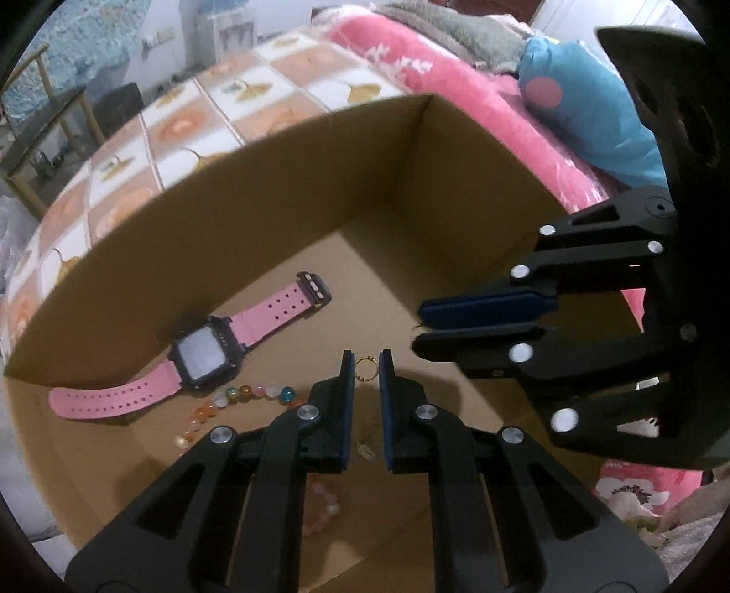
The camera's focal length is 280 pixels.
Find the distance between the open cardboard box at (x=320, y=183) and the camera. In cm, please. 14.9 cm
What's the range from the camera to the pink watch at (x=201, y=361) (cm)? 14.3 cm
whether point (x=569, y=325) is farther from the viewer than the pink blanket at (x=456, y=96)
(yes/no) No
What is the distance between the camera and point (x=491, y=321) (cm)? 9.2 cm
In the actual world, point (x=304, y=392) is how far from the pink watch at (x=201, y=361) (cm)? 6.8 cm
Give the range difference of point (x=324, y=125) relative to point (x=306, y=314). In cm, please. -7.1 cm
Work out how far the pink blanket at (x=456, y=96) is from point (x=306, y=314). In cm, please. 35.8 cm
